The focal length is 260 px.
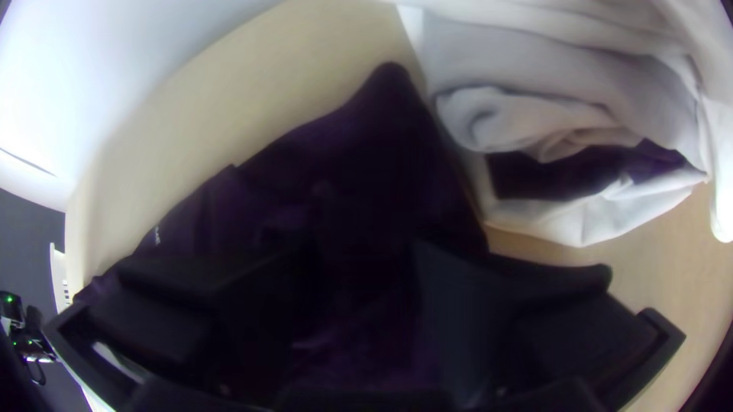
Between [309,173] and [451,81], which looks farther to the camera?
[309,173]

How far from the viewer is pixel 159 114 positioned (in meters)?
0.228

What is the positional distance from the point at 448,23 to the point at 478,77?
0.111ft

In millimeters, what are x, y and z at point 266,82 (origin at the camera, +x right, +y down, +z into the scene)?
(-80, -74, 188)

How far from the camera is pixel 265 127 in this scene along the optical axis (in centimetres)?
17.5

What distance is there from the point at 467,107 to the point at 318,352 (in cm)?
13.2

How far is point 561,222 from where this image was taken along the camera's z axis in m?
0.099

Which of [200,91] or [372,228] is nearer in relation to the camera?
[372,228]

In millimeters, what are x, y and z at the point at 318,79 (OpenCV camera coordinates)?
(-35, -67, 175)

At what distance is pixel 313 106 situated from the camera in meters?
0.169

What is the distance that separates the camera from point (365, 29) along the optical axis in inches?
7.07

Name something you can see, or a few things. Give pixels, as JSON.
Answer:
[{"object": "t-shirt", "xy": [351, 161]}]

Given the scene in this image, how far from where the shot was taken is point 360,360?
10.8 cm

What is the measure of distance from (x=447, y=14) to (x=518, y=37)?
3.3cm

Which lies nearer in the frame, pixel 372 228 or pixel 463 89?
pixel 463 89

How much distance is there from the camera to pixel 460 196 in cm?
11.3

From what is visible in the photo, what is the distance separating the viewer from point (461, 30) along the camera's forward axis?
0.282ft

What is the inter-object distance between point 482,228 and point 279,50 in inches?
7.96
